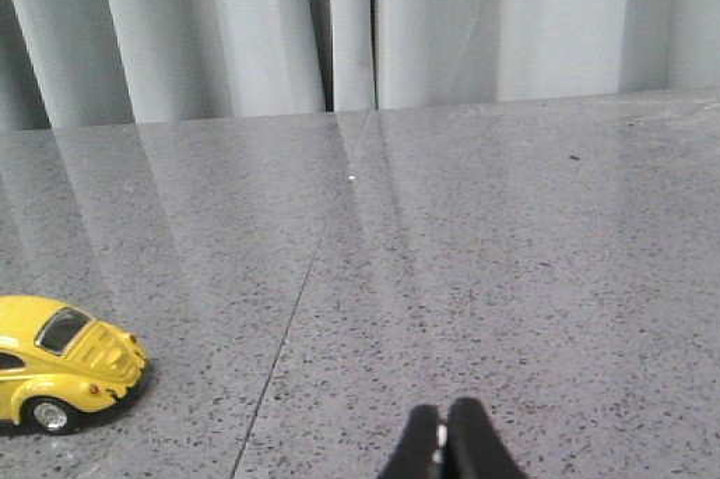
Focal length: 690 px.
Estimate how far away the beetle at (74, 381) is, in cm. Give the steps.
Physical span ≈ 4.7 cm
Endpoints: (74, 307), (74, 430)
Span in the image = 430 - 307 = 123 px
Distance = focal length · physical span / span in the image = 690 · 4.7 / 123 = 26.4 cm
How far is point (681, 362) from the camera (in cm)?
26.9
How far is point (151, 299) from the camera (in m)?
0.346
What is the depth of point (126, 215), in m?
0.454
